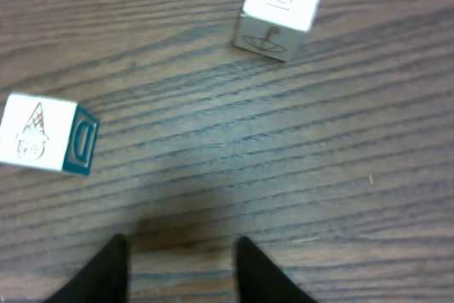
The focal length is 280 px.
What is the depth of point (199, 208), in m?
0.137
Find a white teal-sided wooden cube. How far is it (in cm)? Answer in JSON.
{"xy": [48, 130], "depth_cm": 11.4}
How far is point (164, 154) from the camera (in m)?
0.142
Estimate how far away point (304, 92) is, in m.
0.146
